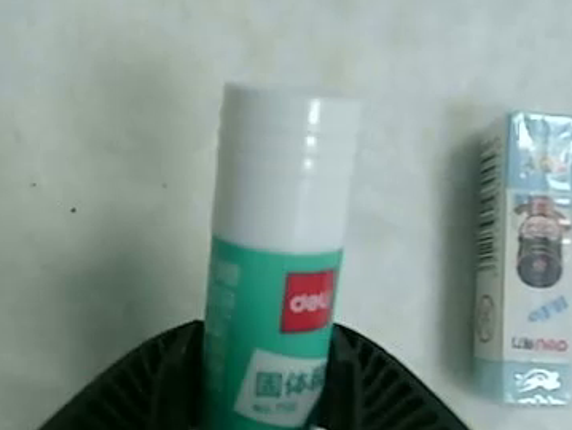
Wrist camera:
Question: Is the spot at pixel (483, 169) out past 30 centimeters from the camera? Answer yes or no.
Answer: no

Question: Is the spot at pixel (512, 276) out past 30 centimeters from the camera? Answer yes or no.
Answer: no

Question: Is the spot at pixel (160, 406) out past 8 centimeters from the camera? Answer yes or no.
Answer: yes

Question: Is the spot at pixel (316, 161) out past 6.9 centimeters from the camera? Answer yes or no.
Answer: yes

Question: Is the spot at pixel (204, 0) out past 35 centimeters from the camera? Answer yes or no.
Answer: no

